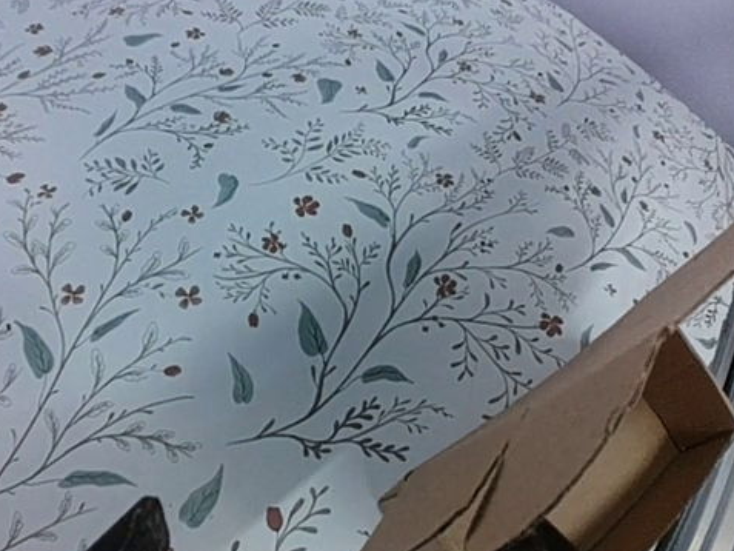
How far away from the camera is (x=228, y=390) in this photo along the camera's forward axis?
0.789ft

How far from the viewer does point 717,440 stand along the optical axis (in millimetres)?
249

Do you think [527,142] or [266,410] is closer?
[266,410]

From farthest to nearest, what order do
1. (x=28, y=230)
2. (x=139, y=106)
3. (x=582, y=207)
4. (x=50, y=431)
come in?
(x=582, y=207) > (x=139, y=106) > (x=28, y=230) > (x=50, y=431)

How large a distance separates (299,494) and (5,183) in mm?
248

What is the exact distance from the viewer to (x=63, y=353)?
0.737ft

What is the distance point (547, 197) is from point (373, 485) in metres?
0.254

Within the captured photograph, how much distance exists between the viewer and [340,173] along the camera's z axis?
0.336 m

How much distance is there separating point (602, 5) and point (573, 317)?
1.814 feet

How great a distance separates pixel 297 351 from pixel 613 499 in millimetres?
193

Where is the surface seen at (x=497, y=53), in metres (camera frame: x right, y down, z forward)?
(0.135, -0.224, 0.490)

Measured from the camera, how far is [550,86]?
0.481 metres

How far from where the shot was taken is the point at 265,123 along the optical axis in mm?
343

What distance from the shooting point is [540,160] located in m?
0.405

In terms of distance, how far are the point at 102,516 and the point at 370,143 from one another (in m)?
0.284

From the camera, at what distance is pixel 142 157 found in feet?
0.986

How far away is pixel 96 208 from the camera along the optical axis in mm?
273

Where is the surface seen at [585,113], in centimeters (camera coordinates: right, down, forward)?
(21.8, -15.8, 47.4)

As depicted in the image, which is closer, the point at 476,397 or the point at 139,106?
the point at 476,397

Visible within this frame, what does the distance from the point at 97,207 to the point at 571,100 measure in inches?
17.22

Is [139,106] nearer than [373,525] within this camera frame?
No

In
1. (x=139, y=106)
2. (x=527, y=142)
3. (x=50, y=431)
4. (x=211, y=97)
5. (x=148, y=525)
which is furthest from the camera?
(x=527, y=142)

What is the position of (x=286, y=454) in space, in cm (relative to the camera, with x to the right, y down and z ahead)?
(-3.6, 8.3, 23.1)
